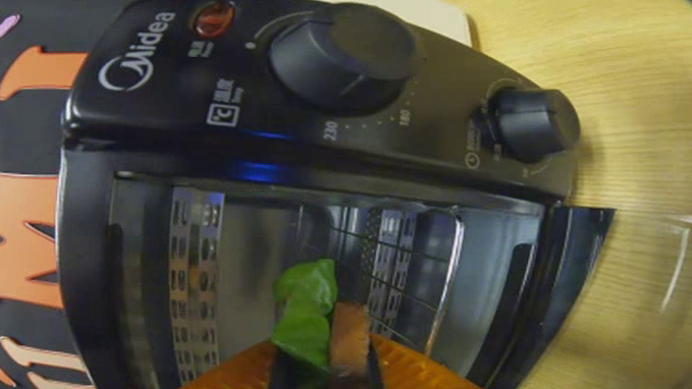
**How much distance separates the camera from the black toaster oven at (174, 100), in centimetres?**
approx. 6.1 centimetres

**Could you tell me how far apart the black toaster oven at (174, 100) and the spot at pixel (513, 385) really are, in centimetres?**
approx. 18.9 centimetres

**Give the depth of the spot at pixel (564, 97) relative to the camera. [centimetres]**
approx. 9.3 centimetres

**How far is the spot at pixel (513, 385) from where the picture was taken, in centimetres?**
approx. 12.5 centimetres

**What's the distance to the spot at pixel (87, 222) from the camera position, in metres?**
approx. 0.060 metres

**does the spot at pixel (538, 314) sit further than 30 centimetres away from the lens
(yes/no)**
no

